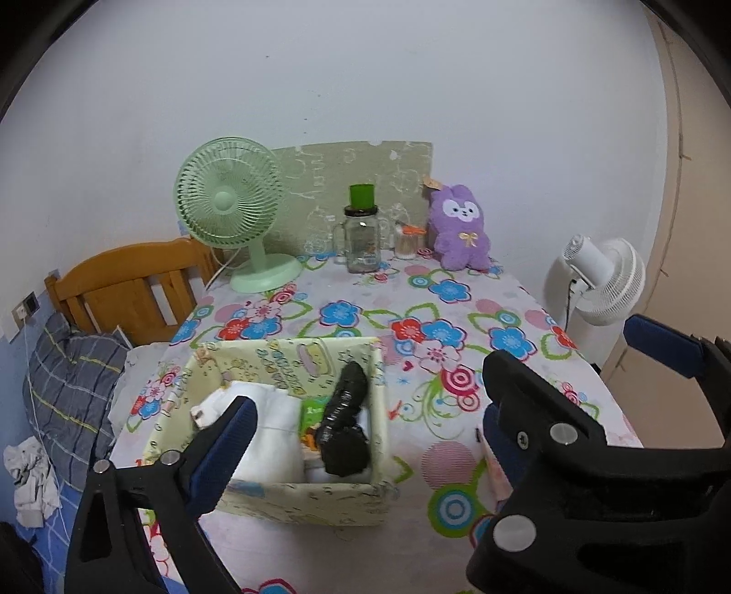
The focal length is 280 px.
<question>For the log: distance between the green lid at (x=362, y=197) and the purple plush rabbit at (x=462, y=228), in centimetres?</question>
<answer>22.9</answer>
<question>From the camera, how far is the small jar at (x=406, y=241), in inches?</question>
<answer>24.9</answer>
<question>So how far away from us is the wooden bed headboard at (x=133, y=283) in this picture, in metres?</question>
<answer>0.653</answer>
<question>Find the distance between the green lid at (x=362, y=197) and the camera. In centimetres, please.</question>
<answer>52.4</answer>
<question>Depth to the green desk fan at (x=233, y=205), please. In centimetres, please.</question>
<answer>41.0</answer>
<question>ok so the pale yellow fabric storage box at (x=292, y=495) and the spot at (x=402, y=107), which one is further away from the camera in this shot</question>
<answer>spot at (x=402, y=107)</answer>
